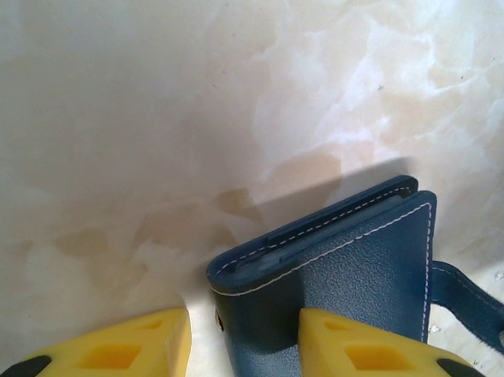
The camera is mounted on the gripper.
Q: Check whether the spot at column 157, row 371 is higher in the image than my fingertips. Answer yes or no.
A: No.
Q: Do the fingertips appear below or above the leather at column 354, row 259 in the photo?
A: Below.
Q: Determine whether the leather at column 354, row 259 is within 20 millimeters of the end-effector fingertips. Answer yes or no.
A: No.
